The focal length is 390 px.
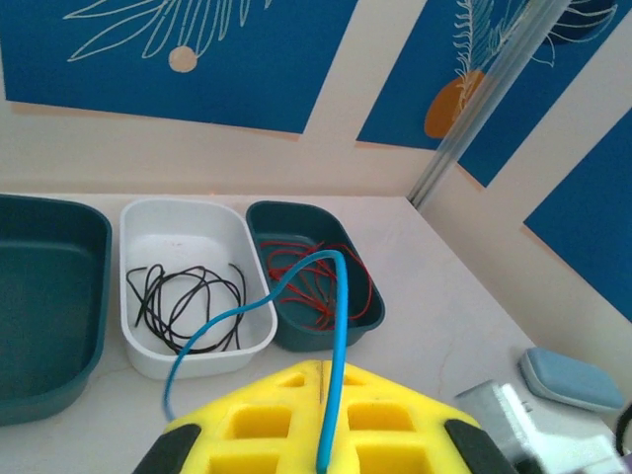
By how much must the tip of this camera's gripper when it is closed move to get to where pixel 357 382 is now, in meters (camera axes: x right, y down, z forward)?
(0.007, -0.005, -0.015)

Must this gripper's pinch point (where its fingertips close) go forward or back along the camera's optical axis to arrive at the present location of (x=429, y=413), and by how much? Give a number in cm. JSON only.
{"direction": "back", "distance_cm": 2.8}

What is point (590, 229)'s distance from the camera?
69.6 cm

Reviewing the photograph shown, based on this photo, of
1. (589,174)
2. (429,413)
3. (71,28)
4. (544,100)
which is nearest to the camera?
(429,413)

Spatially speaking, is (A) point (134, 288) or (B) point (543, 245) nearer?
(A) point (134, 288)

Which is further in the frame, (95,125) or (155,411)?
(95,125)

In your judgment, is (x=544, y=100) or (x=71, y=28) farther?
(x=544, y=100)

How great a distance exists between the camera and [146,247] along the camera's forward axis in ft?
1.73

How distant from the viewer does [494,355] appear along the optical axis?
64.9 cm

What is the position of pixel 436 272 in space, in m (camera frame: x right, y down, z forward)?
(0.237, 0.070, 0.765)

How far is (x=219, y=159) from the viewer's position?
645 mm

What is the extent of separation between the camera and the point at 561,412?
608 mm

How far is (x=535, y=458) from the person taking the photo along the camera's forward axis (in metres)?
0.17

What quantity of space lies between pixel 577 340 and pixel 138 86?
84.5 centimetres

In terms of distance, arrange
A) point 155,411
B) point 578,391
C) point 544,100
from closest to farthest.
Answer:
point 155,411 → point 578,391 → point 544,100

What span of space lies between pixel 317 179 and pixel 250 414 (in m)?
0.73

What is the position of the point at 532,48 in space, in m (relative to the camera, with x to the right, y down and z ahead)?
(0.425, -0.368, 0.755)

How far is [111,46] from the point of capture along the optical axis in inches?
18.00

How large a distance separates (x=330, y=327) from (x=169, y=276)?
22.6 cm

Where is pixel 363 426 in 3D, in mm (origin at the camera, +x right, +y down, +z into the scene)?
(9, 35, 72)

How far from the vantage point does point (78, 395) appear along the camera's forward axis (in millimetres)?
353

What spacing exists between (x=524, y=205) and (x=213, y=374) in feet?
2.24

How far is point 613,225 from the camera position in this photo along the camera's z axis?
26.29 inches

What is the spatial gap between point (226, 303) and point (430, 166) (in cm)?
63.2

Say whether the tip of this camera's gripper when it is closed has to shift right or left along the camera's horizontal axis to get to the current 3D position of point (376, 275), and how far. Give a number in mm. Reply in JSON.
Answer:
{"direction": "right", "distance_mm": 104}

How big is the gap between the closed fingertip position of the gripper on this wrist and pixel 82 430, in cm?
36.3

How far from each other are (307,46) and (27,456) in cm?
57.7
